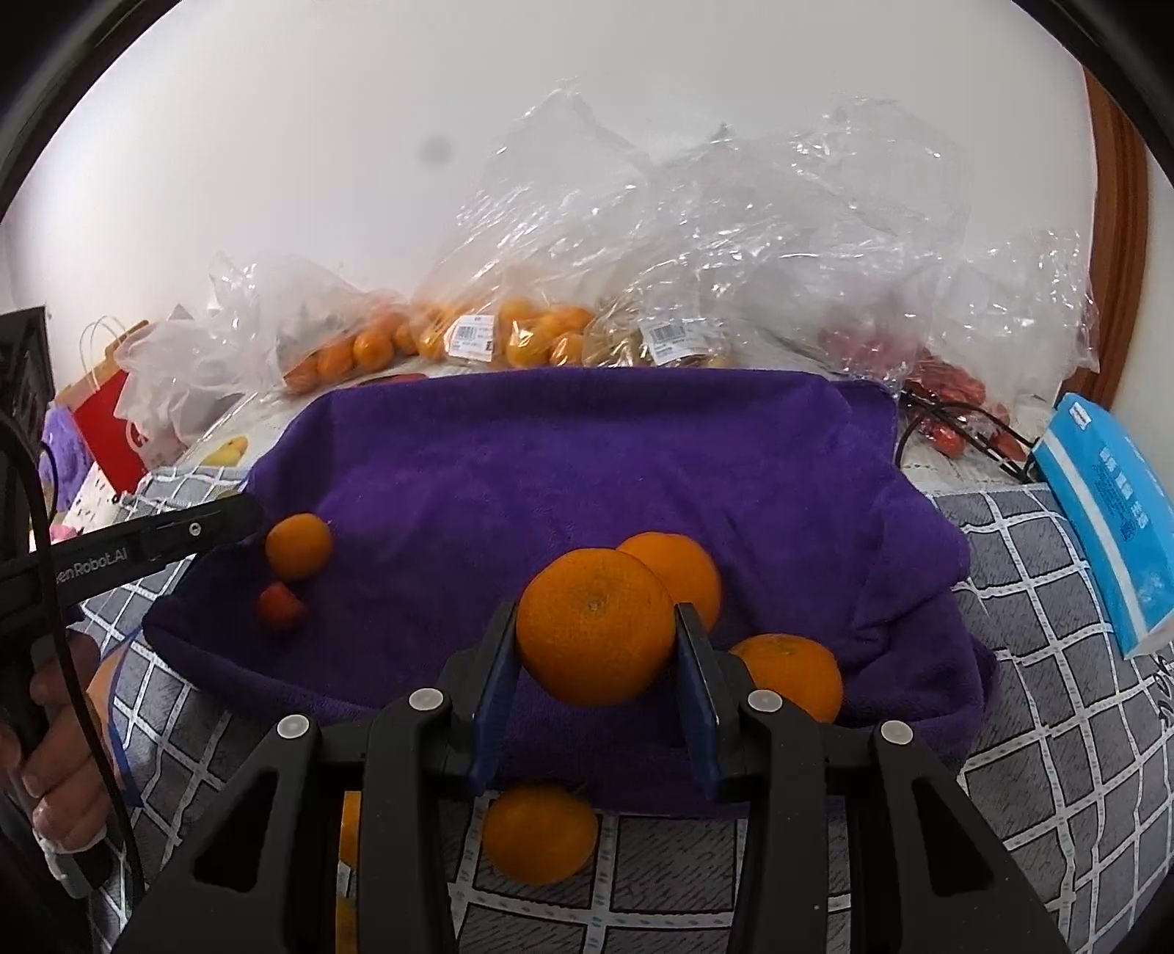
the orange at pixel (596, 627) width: 3.7 cm
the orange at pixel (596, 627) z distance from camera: 9.6 cm
